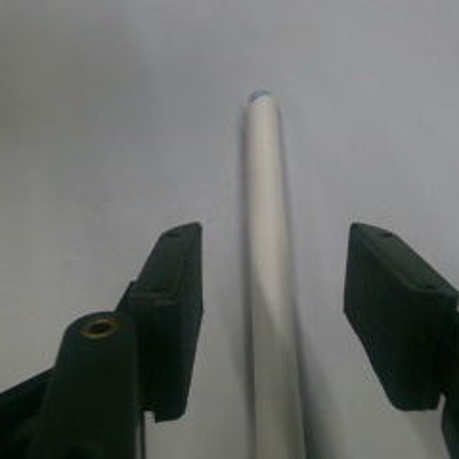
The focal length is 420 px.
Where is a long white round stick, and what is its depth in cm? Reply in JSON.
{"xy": [278, 404], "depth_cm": 11.4}
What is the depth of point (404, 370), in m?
0.072
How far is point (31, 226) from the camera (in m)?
0.159
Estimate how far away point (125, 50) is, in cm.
20.8
